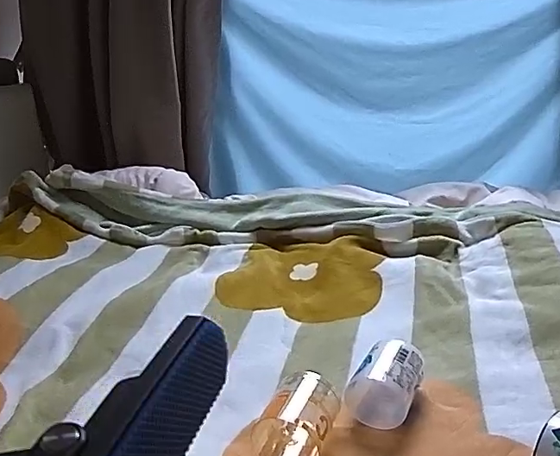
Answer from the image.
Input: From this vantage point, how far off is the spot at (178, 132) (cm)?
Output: about 123.0 cm
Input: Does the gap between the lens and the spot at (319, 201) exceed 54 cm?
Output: yes
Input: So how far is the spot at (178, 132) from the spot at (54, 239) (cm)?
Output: about 45.5 cm
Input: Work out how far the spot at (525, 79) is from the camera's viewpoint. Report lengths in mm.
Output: about 1151 mm
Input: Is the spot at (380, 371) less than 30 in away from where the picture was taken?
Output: yes
